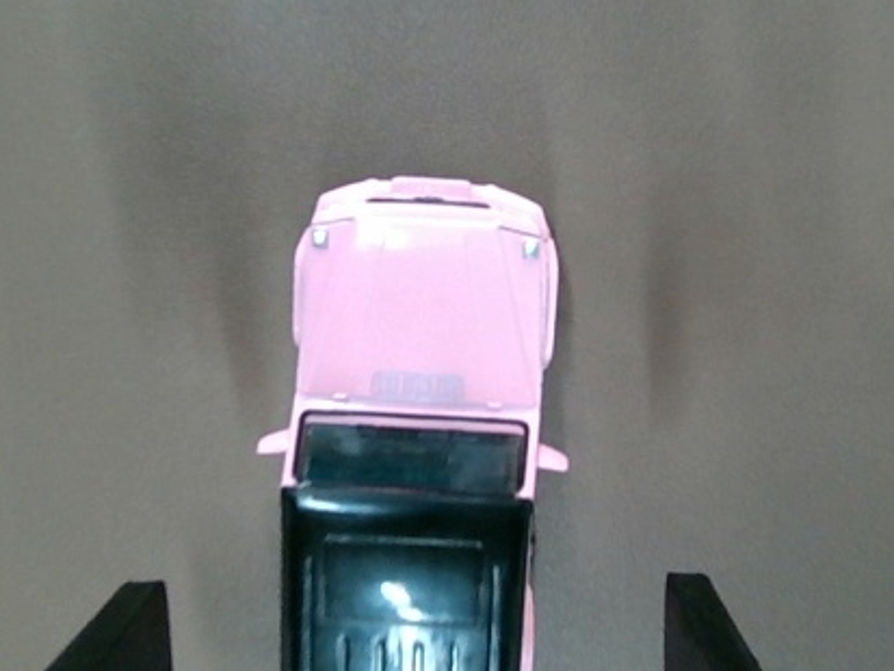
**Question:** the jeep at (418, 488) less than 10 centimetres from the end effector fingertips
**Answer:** yes

